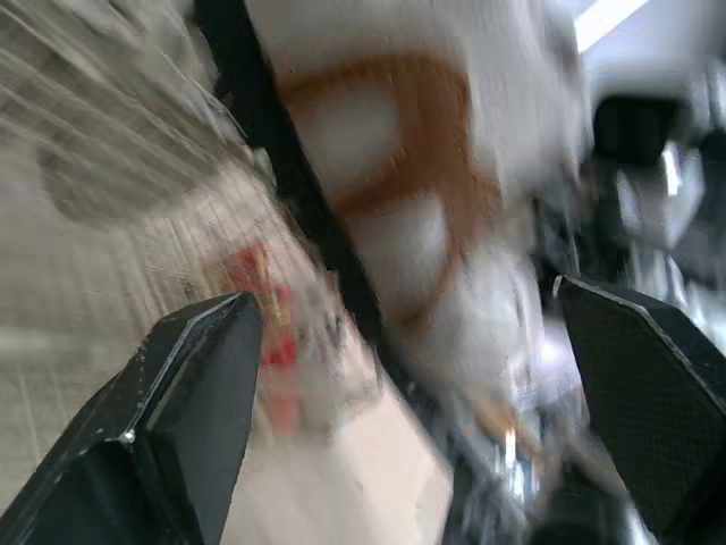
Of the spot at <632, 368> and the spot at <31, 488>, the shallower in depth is the spot at <31, 488>.
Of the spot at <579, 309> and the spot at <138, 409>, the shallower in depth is the spot at <138, 409>.
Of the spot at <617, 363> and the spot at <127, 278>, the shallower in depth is the spot at <617, 363>.
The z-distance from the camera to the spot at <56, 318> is 0.220 m.
